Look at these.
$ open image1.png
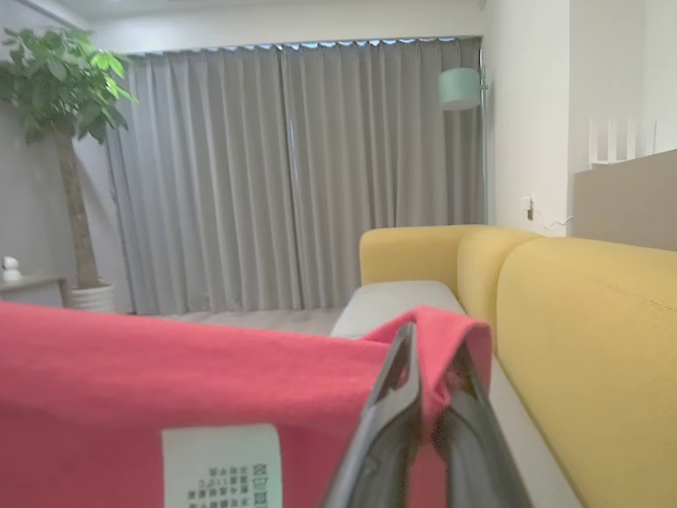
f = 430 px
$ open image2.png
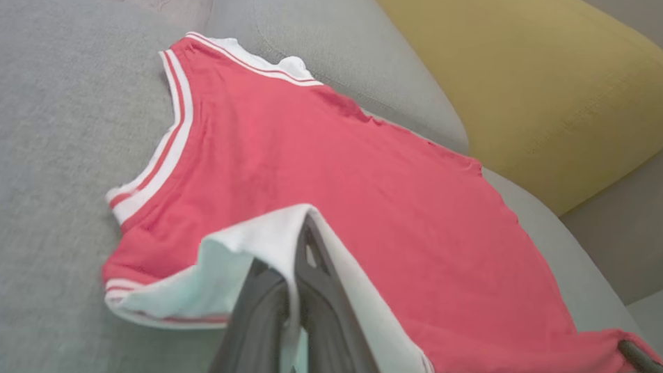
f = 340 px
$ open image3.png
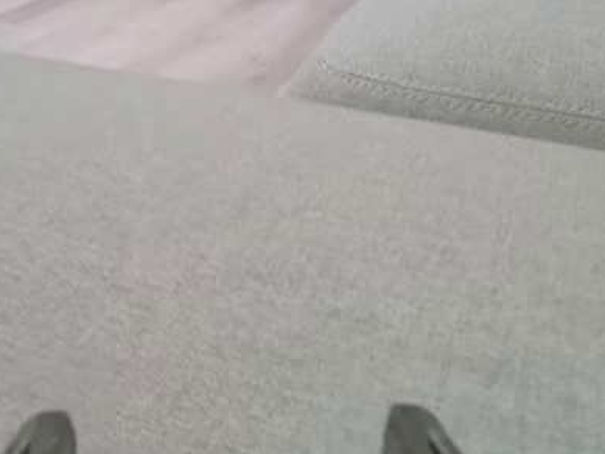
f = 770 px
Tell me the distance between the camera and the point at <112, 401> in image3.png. ~0.5 ft
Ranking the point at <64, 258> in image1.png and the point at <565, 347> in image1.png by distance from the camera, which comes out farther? the point at <64, 258> in image1.png
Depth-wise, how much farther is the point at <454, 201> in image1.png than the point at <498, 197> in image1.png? ~2.1 ft
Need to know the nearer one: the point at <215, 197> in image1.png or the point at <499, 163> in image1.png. the point at <499, 163> in image1.png
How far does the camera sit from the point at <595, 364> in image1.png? ~1.9 ft
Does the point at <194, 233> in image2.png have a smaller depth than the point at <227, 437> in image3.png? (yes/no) no
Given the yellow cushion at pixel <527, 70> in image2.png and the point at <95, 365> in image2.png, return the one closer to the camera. the point at <95, 365> in image2.png
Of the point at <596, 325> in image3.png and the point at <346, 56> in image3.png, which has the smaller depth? the point at <596, 325> in image3.png
